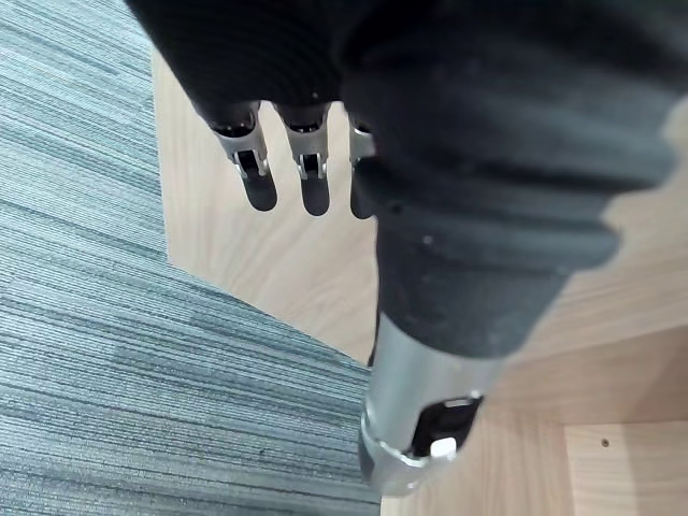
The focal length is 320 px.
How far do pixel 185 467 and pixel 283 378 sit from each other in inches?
6.64

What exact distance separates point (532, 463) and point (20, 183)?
95.8cm

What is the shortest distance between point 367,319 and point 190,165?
0.840ft

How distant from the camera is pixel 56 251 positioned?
47.0 cm

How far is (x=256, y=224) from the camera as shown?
0.319 metres

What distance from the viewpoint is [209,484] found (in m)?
0.436

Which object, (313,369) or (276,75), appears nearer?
(276,75)

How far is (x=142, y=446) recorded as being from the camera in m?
0.422

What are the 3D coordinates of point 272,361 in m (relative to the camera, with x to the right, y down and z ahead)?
(-0.134, 0.155, 0.534)

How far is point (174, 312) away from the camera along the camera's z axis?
50.2cm

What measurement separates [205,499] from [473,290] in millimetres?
530

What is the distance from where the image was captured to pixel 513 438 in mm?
589

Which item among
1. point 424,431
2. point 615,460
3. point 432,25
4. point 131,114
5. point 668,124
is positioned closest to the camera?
point 432,25

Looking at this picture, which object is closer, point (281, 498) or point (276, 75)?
point (276, 75)

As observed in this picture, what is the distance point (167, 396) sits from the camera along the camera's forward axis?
0.455m

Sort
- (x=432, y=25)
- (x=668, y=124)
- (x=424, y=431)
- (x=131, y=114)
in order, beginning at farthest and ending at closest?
1. (x=131, y=114)
2. (x=668, y=124)
3. (x=424, y=431)
4. (x=432, y=25)

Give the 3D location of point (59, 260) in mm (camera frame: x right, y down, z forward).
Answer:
(-423, -9, 467)

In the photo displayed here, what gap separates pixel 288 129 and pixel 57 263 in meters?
0.499

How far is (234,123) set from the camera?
12.3cm

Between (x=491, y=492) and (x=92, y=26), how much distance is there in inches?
45.33

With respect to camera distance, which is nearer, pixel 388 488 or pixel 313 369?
pixel 388 488

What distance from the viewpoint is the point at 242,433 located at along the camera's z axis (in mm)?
475

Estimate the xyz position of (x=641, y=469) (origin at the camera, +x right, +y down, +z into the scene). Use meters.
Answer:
(0.447, 0.315, 0.501)
